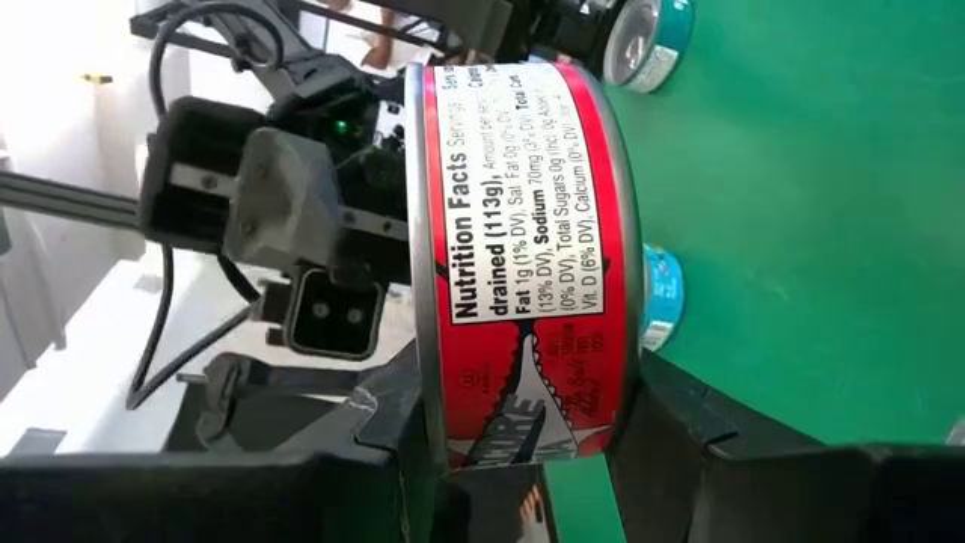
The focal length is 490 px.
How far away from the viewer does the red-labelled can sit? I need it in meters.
Around 0.068 m
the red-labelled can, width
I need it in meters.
Around 0.032 m
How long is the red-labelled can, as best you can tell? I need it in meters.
Around 0.067 m
